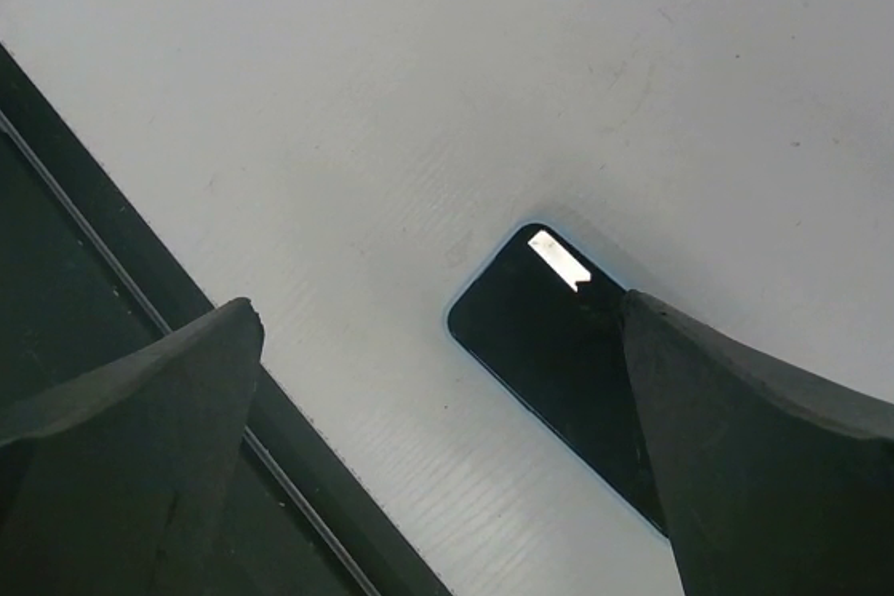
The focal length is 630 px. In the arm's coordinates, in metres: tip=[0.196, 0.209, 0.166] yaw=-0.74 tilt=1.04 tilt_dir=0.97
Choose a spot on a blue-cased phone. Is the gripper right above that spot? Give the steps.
Blue-cased phone: pixel (547, 347)
Spot straight below the gripper: (515, 314)
Offset right in the image ≈ 0.015 m
Offset up in the image ≈ -0.015 m
Image right, in the arm's axes = (cos(yaw), sin(yaw)) = (cos(-0.74), sin(-0.74)) = (0.738, -0.674)
Image up, in the arm's axes = (-sin(yaw), cos(yaw)) = (0.674, 0.738)
Move = offset right × image right + offset up × image up = 0.015 × (0.738, -0.674) + (-0.015) × (0.674, 0.738) = (0.001, -0.021) m
Goal = tip + move = (0.196, 0.209) + (0.001, -0.021) = (0.197, 0.188) m
Distance to move = √(0.001² + (-0.021)²) = 0.021 m
Lined up (within 0.02 m)? 0.021 ≥ 0.02, so no
